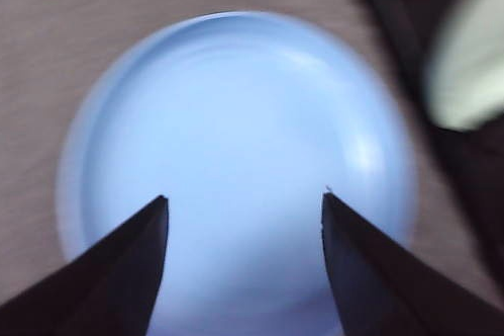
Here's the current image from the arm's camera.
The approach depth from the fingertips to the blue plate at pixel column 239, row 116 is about 161 millimeters.
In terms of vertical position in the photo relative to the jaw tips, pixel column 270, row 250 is further down.
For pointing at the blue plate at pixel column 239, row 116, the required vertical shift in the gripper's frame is down.
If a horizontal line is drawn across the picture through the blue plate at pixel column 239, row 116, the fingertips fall below it.
